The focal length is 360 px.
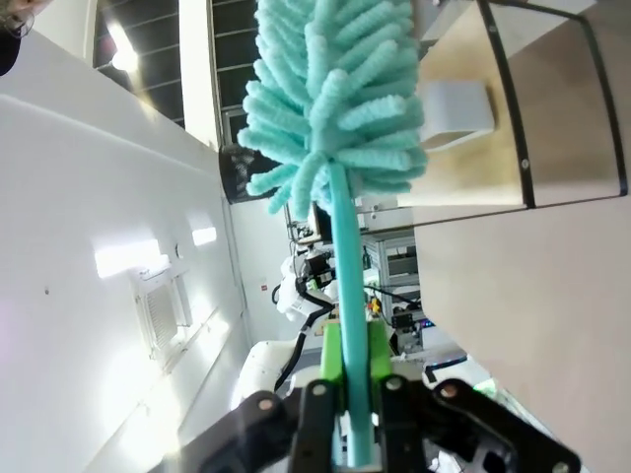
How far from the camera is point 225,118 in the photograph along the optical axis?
562.0 cm

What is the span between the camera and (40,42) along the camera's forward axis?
1419mm

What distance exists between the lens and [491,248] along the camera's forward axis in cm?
62.2

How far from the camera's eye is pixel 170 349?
118.06 inches

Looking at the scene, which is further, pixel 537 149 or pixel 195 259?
pixel 195 259

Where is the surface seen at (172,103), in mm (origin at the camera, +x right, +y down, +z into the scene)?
(-2366, -2293, 5183)

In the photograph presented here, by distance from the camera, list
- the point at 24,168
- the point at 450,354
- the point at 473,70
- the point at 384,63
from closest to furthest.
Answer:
1. the point at 384,63
2. the point at 473,70
3. the point at 24,168
4. the point at 450,354

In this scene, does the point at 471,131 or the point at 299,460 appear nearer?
the point at 299,460

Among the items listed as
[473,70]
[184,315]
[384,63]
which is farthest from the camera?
[184,315]

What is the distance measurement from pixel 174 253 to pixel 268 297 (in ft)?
8.523

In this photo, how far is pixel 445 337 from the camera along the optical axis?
7.895 ft

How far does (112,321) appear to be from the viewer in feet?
7.191

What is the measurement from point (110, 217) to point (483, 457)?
2.809 metres

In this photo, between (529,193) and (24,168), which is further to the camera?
(24,168)

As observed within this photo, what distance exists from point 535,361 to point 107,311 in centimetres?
248.4

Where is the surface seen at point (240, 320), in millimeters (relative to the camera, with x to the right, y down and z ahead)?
(-1222, 1230, 5502)

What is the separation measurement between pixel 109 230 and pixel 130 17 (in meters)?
4.748

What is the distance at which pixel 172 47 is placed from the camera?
16.291ft

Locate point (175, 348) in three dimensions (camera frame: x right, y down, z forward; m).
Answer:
(-1.347, 0.995, 3.101)

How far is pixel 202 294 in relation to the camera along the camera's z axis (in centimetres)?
413.8

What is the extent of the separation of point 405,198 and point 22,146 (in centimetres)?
198.4

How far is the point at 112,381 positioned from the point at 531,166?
2.540 metres

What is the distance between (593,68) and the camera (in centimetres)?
27.9
